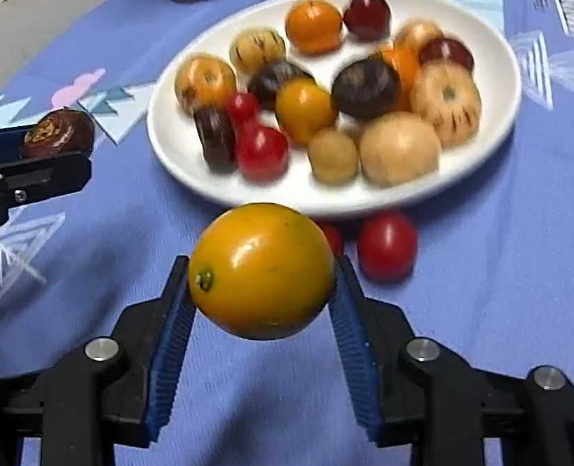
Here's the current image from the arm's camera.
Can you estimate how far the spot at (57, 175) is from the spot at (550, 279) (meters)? The distance is about 0.236m.
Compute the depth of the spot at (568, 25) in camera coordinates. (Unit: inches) I'd estimate 12.1in.
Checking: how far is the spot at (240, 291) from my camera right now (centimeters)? It's 9.9cm away.
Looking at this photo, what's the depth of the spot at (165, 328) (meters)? Approximately 0.089m.
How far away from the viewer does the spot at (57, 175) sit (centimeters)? Maybe 16.2cm.
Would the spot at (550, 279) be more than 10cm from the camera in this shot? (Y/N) Y
